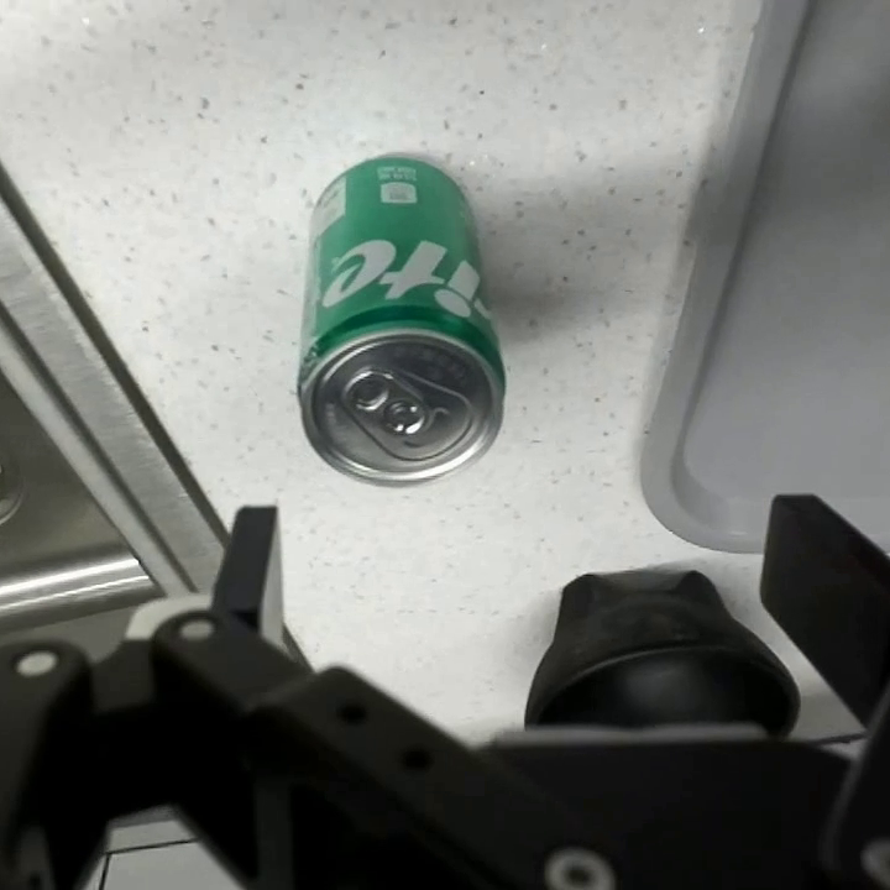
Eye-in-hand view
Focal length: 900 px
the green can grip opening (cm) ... 4.9
